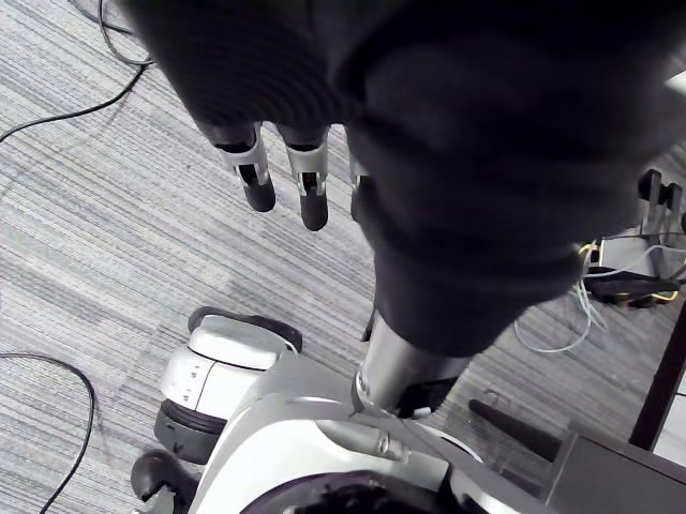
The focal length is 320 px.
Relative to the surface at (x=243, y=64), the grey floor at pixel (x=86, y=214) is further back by 0.451 m.
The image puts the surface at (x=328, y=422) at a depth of 0.106 m.
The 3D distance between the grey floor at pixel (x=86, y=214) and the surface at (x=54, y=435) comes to 0.354 m.
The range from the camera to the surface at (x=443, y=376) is 0.090 m.
